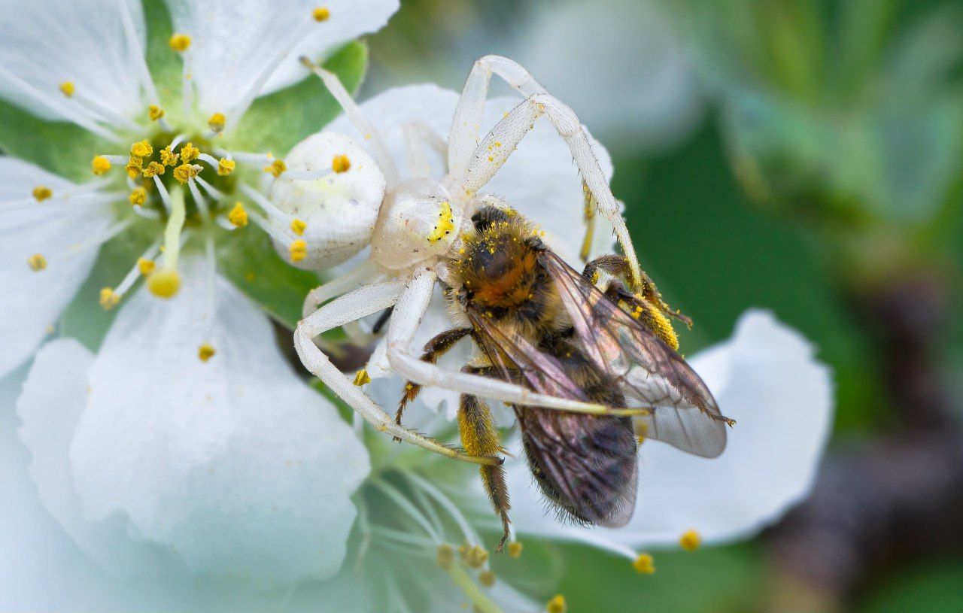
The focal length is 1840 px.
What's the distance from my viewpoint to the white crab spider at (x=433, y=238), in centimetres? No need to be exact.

7

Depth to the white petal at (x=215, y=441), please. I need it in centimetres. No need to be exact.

7

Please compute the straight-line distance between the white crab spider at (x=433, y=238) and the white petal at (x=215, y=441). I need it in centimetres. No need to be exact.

1

